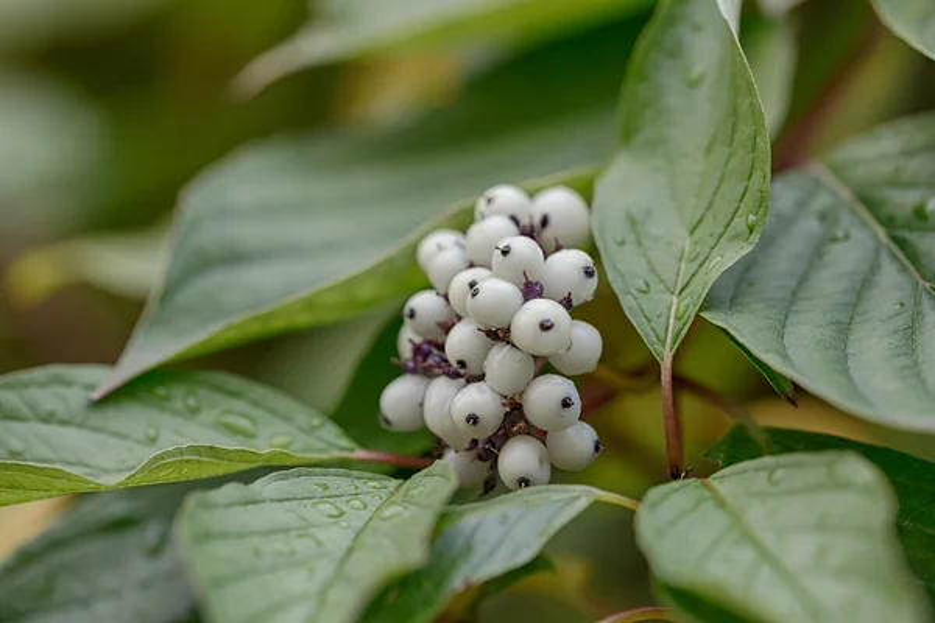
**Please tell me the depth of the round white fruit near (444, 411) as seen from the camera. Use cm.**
17.6

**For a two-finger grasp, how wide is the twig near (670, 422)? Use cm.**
0.2

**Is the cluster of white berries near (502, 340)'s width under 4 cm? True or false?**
True.

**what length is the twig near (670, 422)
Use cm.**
1.3

